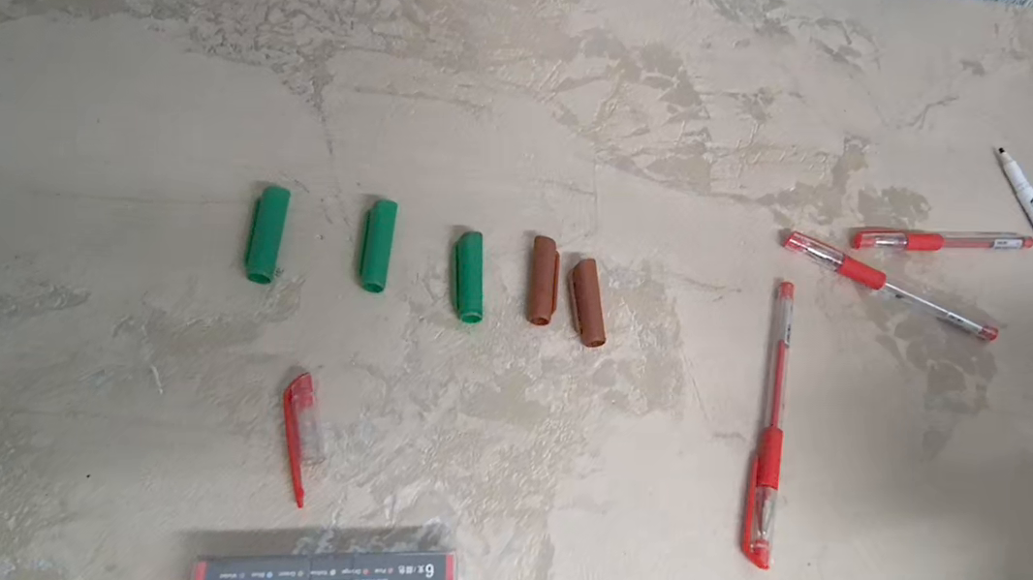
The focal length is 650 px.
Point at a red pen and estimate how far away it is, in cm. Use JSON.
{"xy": [763, 487], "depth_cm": 31.7}
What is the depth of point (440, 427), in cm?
28.8
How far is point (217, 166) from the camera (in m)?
0.301
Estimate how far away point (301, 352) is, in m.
0.282
